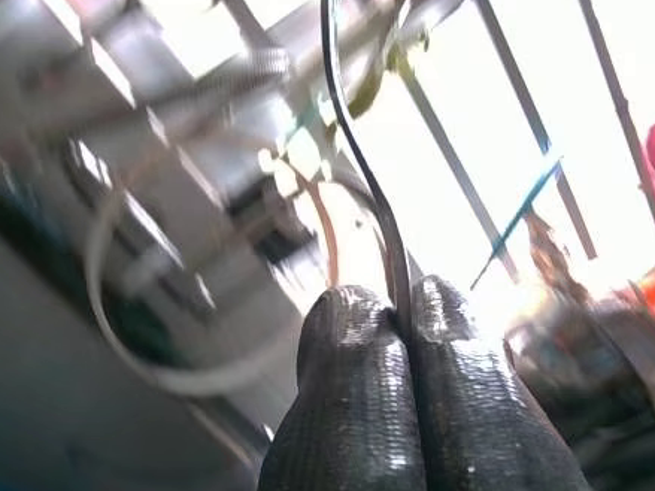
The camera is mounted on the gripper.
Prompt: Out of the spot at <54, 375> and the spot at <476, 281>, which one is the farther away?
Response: The spot at <476, 281> lies farther out.

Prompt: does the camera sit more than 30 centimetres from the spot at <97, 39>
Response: yes

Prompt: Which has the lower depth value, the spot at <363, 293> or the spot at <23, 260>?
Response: The closer one is the spot at <363, 293>.

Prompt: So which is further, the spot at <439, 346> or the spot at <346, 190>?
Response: It would be the spot at <346, 190>.

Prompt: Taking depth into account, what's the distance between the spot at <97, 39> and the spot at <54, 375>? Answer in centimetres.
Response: About 27.7 centimetres.

